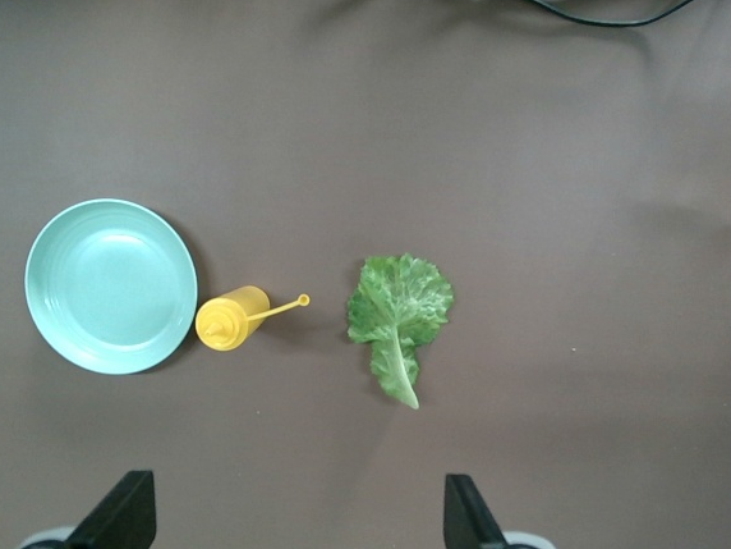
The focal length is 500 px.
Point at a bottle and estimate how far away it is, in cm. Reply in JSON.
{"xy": [233, 320], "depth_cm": 43.5}
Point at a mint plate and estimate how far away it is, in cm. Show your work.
Location: (111, 286)
Opposite edges: (24, 286), (198, 286)
Apparent size = 198 - 24 = 174 px
Physical size ≈ 19.9 cm
Depth = focal length * physical size / apparent size = 500 * 19.9 / 174 = 57.2 cm
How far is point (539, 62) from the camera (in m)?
0.54
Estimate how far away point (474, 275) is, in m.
0.57
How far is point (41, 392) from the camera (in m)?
0.60
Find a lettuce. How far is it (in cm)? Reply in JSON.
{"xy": [400, 310], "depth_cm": 56.0}
